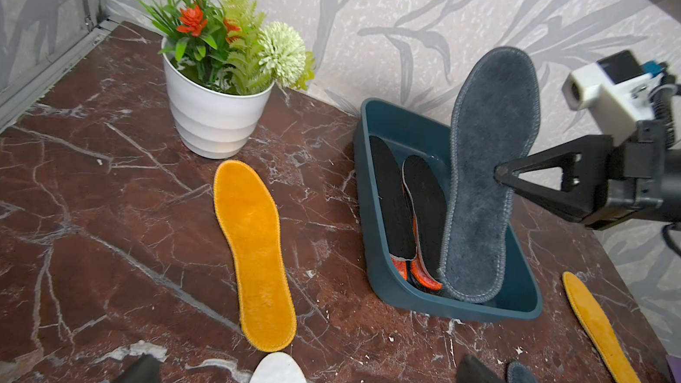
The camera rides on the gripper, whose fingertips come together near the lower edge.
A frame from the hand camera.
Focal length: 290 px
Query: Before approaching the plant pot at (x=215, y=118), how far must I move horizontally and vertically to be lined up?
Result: 10.9 cm left and 2.1 cm up
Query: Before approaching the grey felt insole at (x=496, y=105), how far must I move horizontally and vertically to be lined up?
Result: 19.0 cm right and 3.9 cm up
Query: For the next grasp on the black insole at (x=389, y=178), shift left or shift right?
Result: Right
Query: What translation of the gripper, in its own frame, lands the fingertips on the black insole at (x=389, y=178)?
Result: 12.7 cm right, 8.8 cm down and 38.0 cm forward
